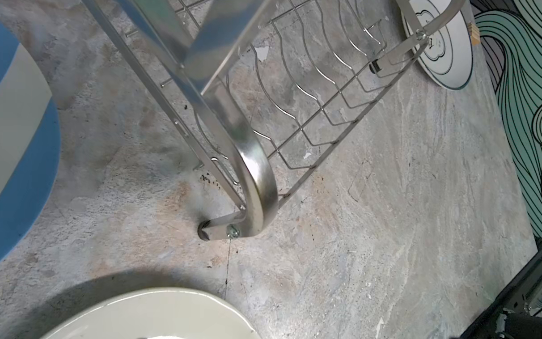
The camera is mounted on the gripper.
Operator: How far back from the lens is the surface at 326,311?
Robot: about 30.3 centimeters
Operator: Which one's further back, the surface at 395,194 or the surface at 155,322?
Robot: the surface at 395,194
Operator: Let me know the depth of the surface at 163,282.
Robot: about 24.0 centimeters
